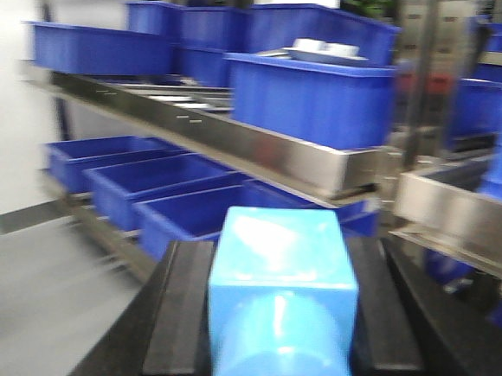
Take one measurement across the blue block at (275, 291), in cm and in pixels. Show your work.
Real size: about 3.2 cm
Opposite edges: (208, 291), (358, 291)
Size in the image = 358 - 208 = 150 px
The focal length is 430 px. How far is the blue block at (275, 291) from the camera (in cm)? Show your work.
Depth = focal length * real size / size in the image = 430 * 3.2 / 150 = 9.2 cm
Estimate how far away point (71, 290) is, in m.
1.901
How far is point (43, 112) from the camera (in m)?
2.123
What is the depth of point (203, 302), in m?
0.090
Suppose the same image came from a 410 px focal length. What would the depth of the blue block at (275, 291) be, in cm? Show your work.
Depth = focal length * real size / size in the image = 410 * 3.2 / 150 = 8.7 cm
